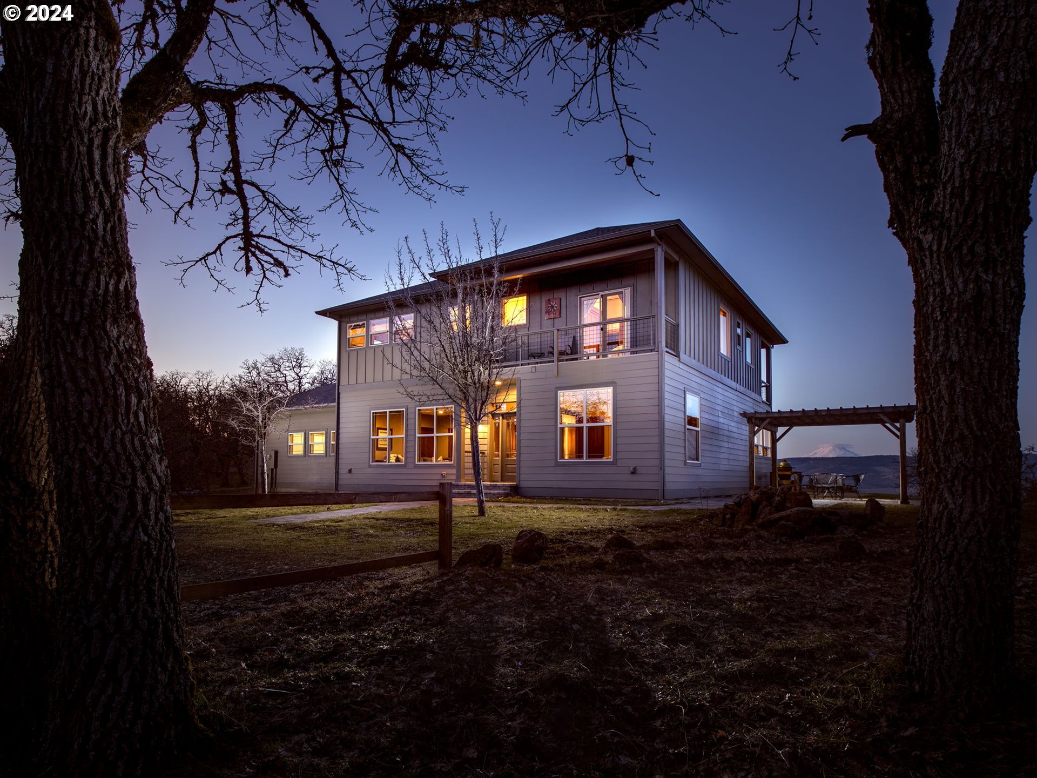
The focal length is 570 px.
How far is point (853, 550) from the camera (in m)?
5.82
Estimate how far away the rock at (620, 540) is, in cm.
609.4
